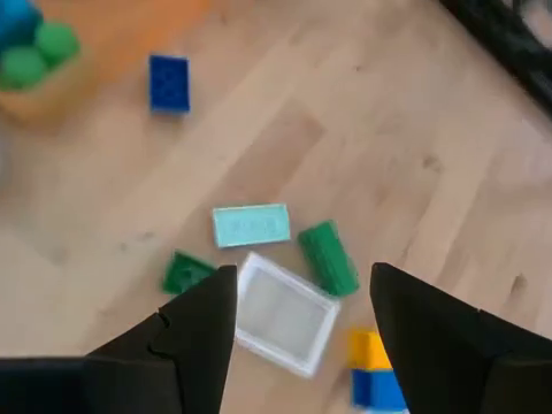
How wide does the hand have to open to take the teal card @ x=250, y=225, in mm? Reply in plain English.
The span of the teal card @ x=250, y=225 from edge to edge is 34 mm.
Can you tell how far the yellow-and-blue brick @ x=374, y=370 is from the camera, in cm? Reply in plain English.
The estimated depth of the yellow-and-blue brick @ x=374, y=370 from the camera is 30.0 cm.
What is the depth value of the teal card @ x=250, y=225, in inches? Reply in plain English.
Measured from the camera, the teal card @ x=250, y=225 is 12.3 in away.
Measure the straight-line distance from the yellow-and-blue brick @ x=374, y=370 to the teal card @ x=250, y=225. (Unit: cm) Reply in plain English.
Straight-line distance, the yellow-and-blue brick @ x=374, y=370 to the teal card @ x=250, y=225: 15.5 cm.
